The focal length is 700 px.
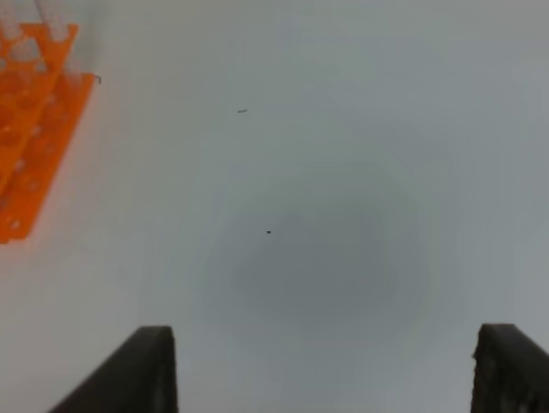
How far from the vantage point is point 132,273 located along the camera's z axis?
44.7 cm

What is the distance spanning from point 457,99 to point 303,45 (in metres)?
0.14

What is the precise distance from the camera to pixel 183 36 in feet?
1.98

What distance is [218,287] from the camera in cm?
43.7

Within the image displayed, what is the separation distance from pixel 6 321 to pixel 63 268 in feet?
0.15

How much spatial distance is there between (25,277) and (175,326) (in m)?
0.10

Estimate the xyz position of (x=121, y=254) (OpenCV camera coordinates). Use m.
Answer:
(-0.098, 0.031, 0.456)

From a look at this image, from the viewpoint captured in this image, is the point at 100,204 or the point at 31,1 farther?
the point at 31,1

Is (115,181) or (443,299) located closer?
(443,299)

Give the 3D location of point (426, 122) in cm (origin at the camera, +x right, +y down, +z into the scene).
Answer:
(11.5, -6.3, 52.3)

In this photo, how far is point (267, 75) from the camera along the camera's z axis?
565 millimetres

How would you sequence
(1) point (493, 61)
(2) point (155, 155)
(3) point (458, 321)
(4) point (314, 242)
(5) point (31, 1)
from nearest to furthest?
(3) point (458, 321) → (4) point (314, 242) → (2) point (155, 155) → (1) point (493, 61) → (5) point (31, 1)

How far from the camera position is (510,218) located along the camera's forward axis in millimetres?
462

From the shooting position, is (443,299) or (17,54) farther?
(17,54)

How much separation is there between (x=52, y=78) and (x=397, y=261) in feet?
0.87

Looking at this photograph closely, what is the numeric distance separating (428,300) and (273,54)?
26.0 centimetres

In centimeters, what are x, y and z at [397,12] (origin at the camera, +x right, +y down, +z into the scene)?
(10.9, -17.1, 61.3)

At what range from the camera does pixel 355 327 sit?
41.4cm

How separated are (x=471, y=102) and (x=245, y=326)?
0.26 meters

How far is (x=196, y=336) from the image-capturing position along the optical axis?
41.5cm

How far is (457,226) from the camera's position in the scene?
0.46 metres

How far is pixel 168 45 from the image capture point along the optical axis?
0.59 m

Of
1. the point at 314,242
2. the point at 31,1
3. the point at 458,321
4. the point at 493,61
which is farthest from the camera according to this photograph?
the point at 31,1
